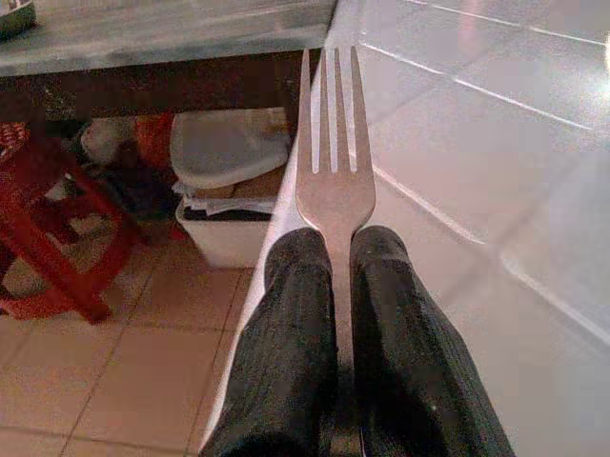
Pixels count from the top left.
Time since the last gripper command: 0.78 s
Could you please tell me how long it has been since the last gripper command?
It has been 0.78 s since the last gripper command.
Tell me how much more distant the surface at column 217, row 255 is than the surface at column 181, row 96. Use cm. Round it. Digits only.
55
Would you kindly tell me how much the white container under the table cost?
I'm sorry, but I can't tell its price from the photo.
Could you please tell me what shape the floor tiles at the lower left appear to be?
The floor tiles appear to be four-sided, with straight edges.
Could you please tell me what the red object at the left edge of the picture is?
A red plastic stool.
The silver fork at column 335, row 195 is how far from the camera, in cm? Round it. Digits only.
11
